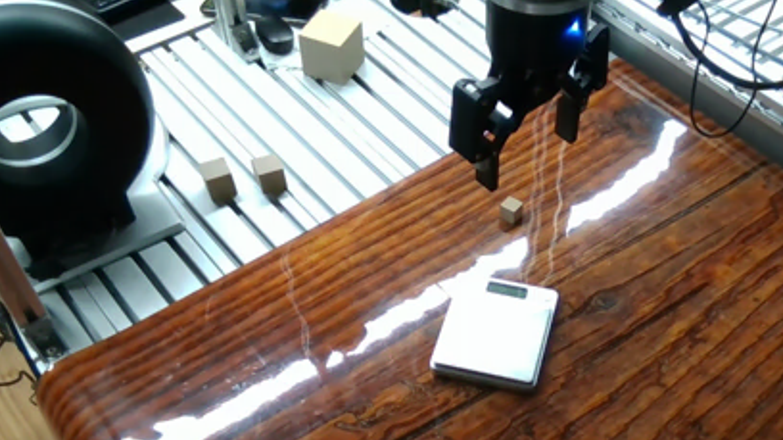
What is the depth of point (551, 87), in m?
0.685
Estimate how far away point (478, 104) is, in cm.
63.7
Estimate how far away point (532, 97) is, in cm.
66.2
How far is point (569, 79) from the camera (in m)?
0.684
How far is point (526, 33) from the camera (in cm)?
61.0
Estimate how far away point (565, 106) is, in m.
0.739
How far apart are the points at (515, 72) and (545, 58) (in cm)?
2.9
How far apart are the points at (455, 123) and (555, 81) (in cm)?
8.7
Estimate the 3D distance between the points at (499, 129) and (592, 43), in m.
0.105
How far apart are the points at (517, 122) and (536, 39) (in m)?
0.075
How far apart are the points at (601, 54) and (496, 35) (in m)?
0.111
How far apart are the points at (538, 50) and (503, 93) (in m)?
0.046
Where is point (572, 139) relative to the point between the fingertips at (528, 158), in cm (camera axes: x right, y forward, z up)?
3.8, 1.1, 1.8
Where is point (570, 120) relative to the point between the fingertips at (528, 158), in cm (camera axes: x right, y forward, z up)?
3.5, -0.1, 3.2
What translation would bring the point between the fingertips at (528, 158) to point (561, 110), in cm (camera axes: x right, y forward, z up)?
2.7, 0.2, 4.1
